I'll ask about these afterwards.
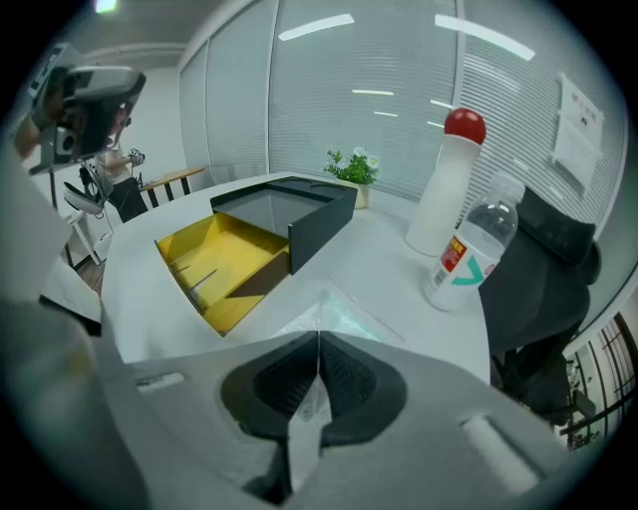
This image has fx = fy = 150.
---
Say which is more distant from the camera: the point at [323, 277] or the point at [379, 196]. When the point at [323, 277] and the point at [379, 196] are compared by camera distance, the farther is the point at [379, 196].
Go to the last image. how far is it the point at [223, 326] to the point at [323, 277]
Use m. The point at [323, 277] lies at a distance from the point at [223, 326] of about 0.143 m.
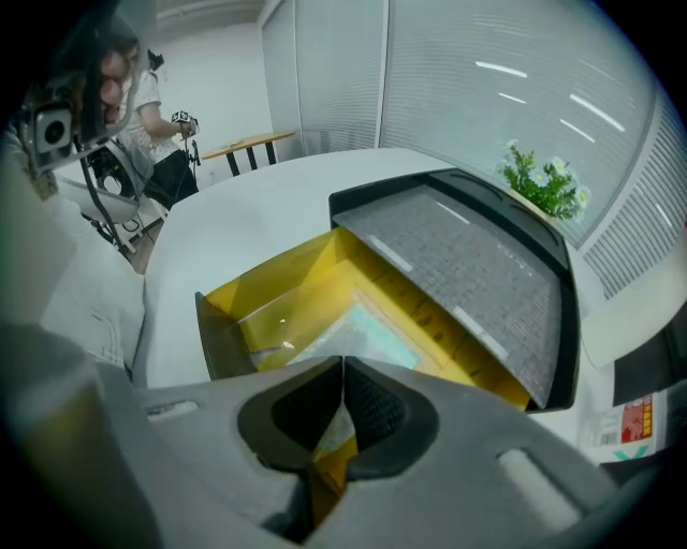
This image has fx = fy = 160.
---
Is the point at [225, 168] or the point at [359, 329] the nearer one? Measured from the camera, the closer of the point at [225, 168] and the point at [359, 329] is the point at [359, 329].
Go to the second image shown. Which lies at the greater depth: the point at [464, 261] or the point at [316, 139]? Of the point at [464, 261] and the point at [316, 139], the more remote from the camera is the point at [316, 139].
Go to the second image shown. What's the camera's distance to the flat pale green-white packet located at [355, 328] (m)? From the lens, the flat pale green-white packet located at [355, 328] is about 0.128 m away.
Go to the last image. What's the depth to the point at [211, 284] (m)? From the lens, the point at [211, 284] is about 0.156 m away.
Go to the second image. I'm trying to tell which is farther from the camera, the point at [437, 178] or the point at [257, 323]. Of the pair the point at [437, 178] and the point at [257, 323], the one farther out is the point at [437, 178].
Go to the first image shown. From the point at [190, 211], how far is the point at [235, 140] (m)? The segment joining the point at [190, 211] and the point at [235, 140] has a length of 1.246 m.
